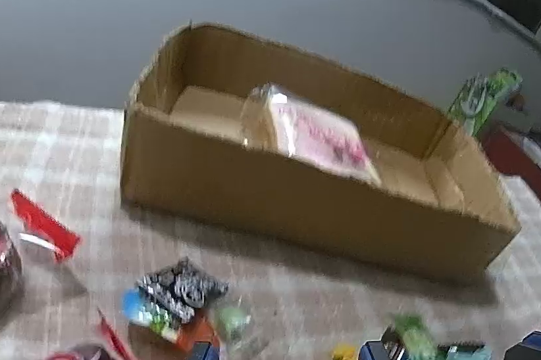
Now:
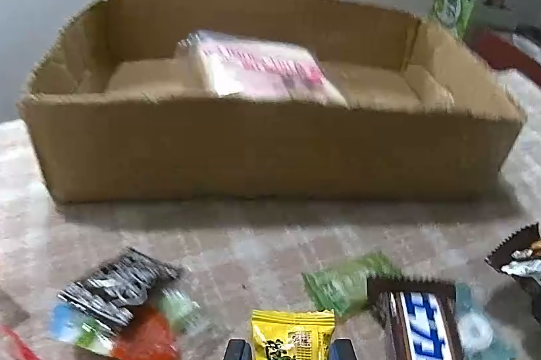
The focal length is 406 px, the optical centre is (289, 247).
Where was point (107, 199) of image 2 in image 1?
[170, 211]
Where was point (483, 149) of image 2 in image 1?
[478, 247]
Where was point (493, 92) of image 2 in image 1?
[498, 203]
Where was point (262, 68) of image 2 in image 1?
[320, 137]
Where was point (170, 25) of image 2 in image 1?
[247, 70]
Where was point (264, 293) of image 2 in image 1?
[290, 322]
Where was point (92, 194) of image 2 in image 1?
[160, 203]
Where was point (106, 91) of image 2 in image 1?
[174, 110]
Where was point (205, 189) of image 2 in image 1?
[256, 226]
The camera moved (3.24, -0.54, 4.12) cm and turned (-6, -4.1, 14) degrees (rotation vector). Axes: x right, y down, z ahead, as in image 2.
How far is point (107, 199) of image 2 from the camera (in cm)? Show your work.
Same point in image 1: (170, 211)
Lens distortion: too large to triangulate
Estimated depth ≈ 18.7 cm
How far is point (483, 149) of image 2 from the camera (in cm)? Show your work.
Same point in image 1: (478, 247)
Lens distortion: too large to triangulate
Estimated depth ≈ 19.2 cm
